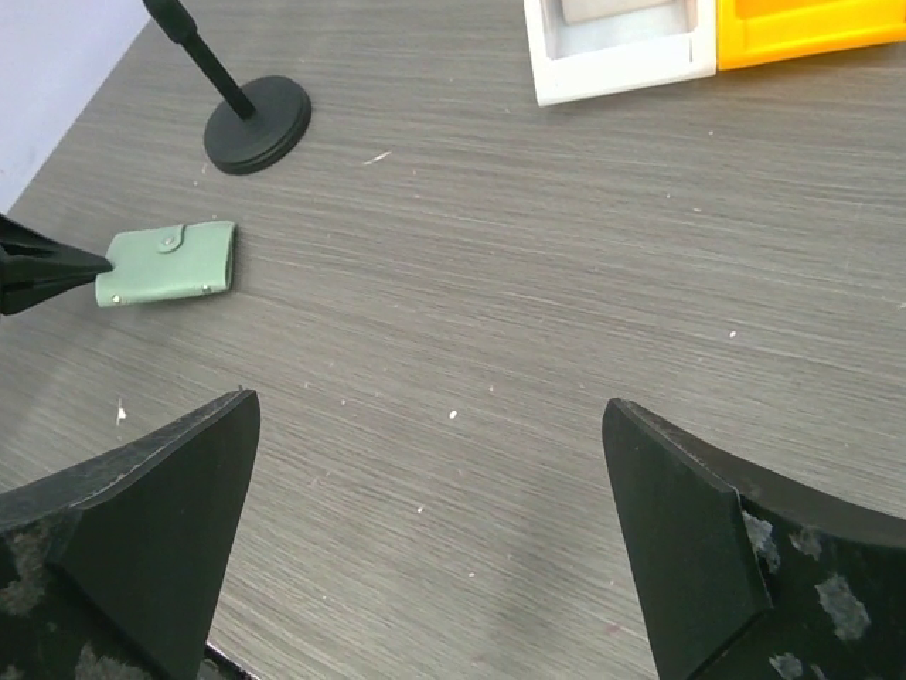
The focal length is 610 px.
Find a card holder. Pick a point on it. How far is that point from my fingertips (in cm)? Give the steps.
Where the fingertips would meet: pixel (424, 412), depth ≈ 14.9 cm
Card holder: pixel (171, 261), depth ≈ 49.8 cm
Forward = object depth - fingertip depth = 49.8 - 14.9 = 34.9 cm
Right of the fingertips ≈ -21.3 cm
Down from the fingertips ≈ -8.3 cm
Distance = sqrt(forward^2 + right^2 + down^2) = sqrt(34.9^2 + (-21.3)^2 + (-8.3)^2) = 41.7 cm
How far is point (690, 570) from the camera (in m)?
0.099
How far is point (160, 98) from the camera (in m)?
0.659
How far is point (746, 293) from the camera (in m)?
0.362
